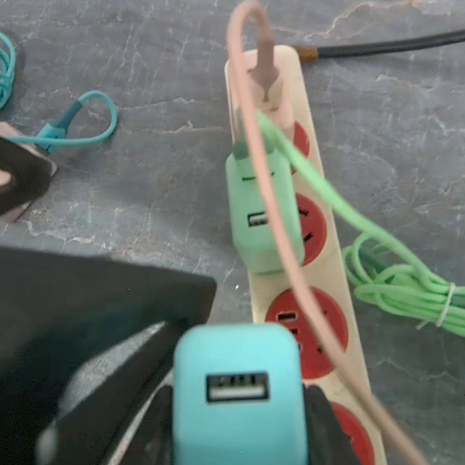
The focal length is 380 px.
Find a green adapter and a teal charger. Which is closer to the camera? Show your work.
Green adapter: at (252, 238), depth ≈ 14.2 cm
Teal charger: at (237, 408), depth ≈ 7.3 cm
Comparison: 7.3 < 14.2
Answer: teal charger
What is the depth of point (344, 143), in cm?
23.9
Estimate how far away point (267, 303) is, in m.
0.178
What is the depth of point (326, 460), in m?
0.069
